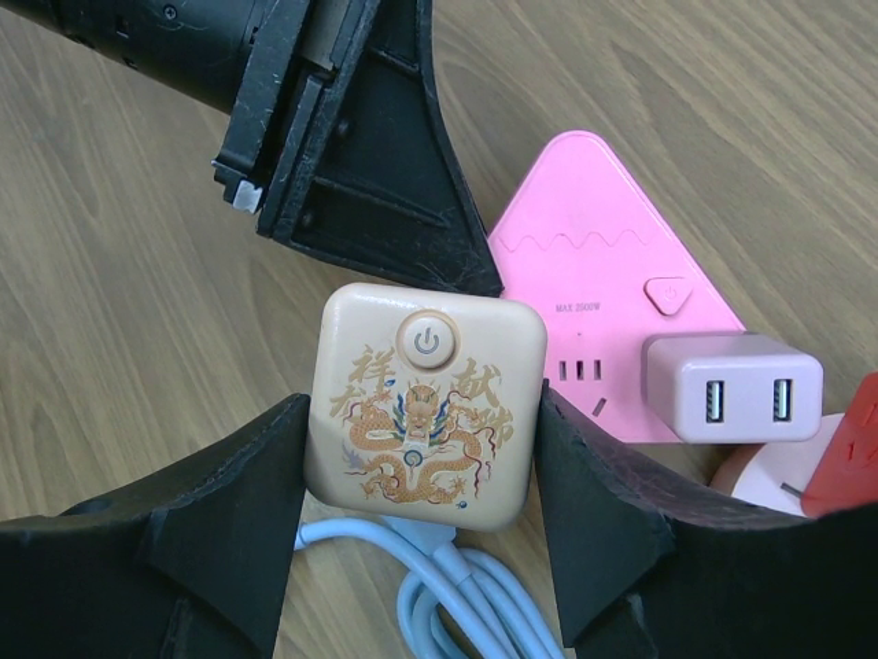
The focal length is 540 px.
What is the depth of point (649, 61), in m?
0.28
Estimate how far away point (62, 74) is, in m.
0.35
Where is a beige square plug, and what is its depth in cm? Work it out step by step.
Location: (428, 378)
Edge pixels: (409, 516), (440, 293)
Size in the image = √((440 - 409)² + (516 - 293)²) = 225 px
True size ≈ 5.4 cm
Distance = focal length · true size / size in the image = 540 · 5.4 / 225 = 13.0 cm
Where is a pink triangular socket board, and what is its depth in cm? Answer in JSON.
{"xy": [586, 253], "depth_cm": 19.5}
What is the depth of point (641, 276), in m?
0.19
